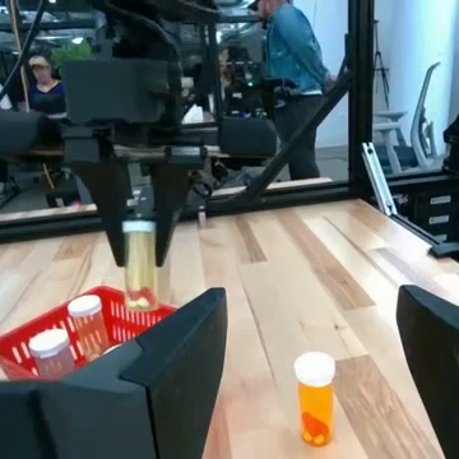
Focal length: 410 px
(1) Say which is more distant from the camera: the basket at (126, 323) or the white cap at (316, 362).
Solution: The basket.
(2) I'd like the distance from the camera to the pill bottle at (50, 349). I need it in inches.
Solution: 11.6 inches.
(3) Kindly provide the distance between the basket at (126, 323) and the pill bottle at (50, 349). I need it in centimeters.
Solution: 9.8 centimeters.
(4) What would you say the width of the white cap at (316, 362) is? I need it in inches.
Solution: 1.0 inches.
